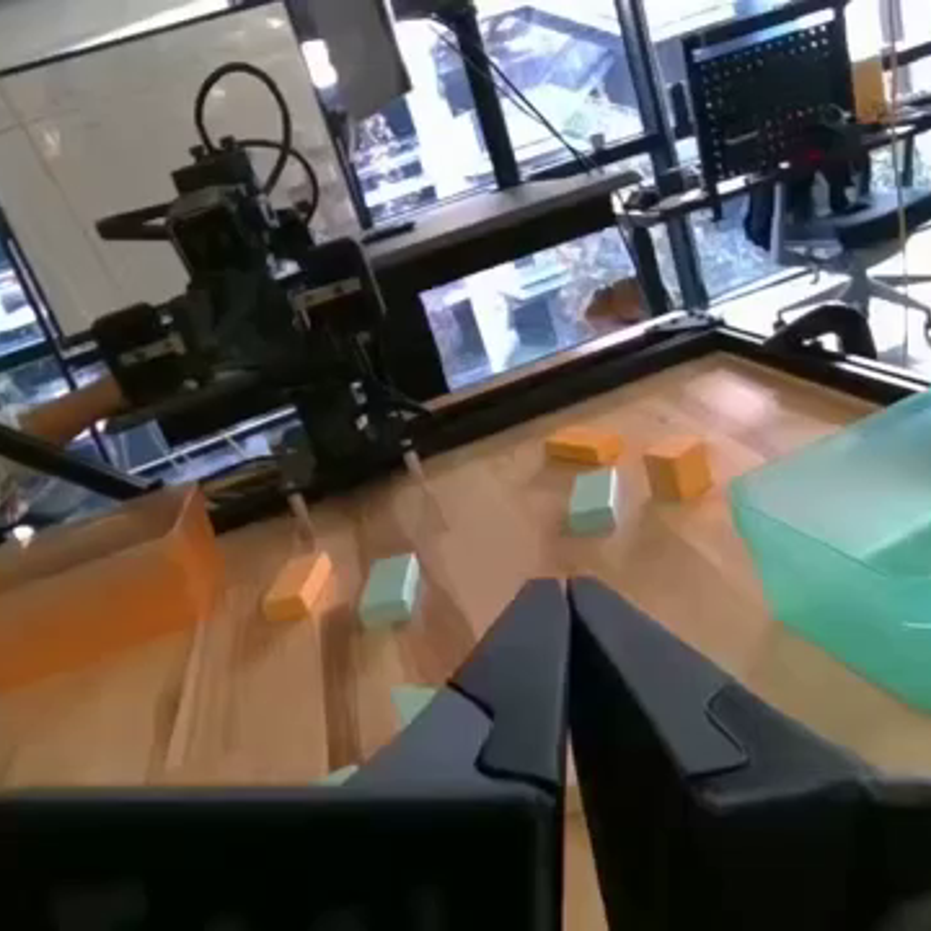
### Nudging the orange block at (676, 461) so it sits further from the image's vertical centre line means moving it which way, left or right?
right

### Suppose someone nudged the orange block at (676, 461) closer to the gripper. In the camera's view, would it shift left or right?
left

